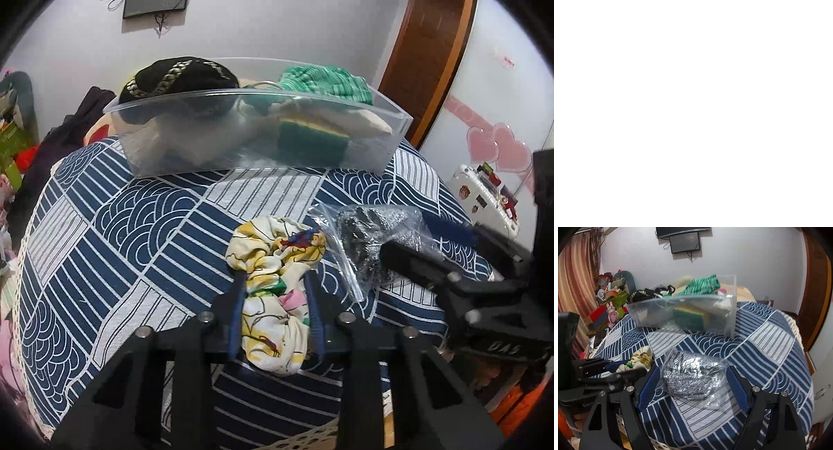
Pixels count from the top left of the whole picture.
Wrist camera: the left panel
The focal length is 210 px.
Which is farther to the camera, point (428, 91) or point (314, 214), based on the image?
point (428, 91)

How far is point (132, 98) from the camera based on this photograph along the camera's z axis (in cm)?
9.8

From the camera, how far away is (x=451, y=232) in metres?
0.137

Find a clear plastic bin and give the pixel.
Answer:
(391, 138)

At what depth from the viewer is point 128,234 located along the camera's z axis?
0.425 ft

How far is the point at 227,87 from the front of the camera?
0.120 m

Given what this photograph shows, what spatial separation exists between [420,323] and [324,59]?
6.411 ft

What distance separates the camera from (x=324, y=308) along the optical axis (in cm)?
8.7

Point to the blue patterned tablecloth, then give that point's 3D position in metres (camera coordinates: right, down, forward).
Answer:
(138, 242), at (-0.100, 0.013, 0.129)

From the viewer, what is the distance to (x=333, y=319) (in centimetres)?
8.0

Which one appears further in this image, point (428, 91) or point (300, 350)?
point (428, 91)

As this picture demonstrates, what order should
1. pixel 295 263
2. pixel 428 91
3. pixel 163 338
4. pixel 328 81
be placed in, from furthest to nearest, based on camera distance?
pixel 428 91 → pixel 328 81 → pixel 295 263 → pixel 163 338

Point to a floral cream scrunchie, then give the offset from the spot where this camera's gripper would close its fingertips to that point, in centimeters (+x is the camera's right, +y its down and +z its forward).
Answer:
(277, 272), offset (0.0, -0.8, -1.6)

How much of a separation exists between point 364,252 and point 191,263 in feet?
0.374

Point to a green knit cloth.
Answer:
(325,82)

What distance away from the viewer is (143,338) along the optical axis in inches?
2.38

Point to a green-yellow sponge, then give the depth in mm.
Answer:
(311, 141), 168 mm

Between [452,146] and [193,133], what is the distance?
4.350ft

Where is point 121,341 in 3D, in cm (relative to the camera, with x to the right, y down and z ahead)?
(-9.2, 7.0, 8.6)

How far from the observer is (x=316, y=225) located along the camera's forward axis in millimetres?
160

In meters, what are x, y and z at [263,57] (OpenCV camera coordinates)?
(-0.100, -1.220, 1.210)

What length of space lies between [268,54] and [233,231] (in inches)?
64.32

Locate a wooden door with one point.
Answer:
(425, 62)
